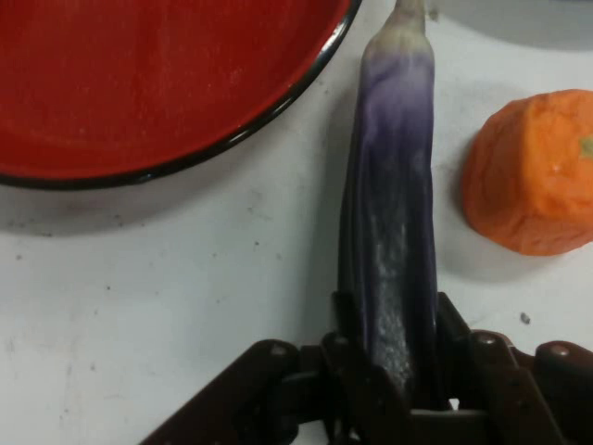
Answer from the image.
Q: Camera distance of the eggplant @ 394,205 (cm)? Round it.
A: 17 cm
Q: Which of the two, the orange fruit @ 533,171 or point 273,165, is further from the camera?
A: point 273,165
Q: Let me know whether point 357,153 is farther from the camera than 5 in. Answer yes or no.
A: yes
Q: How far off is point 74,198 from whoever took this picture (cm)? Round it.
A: 25 cm
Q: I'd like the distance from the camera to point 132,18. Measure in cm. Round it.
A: 26 cm
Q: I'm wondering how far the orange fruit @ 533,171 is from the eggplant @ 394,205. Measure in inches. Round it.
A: 2 in
